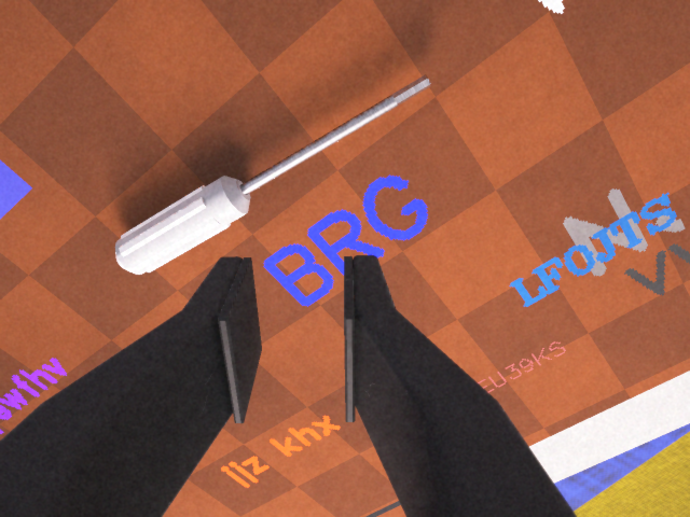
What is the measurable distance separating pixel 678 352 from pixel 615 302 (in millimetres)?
38

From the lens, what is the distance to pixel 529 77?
130 mm

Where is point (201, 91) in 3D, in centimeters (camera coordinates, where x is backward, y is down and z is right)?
(-13.1, -4.7, -4.0)

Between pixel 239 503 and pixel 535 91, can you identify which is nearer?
pixel 535 91

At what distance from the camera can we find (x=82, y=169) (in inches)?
5.58

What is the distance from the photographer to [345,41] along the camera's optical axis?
0.126 metres

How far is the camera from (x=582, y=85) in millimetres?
132

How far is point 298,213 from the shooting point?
14.9cm

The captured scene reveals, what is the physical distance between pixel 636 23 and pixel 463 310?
0.323 feet

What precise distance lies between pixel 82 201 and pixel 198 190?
40mm

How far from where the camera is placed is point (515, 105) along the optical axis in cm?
13.4

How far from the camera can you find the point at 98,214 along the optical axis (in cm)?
14.9

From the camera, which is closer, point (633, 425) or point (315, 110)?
point (315, 110)

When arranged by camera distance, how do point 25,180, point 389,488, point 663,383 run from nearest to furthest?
point 25,180 < point 663,383 < point 389,488

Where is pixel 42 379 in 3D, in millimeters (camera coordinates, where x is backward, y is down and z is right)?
(-181, 47, -117)

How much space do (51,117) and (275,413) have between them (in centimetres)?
13.0

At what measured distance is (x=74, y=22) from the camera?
123mm
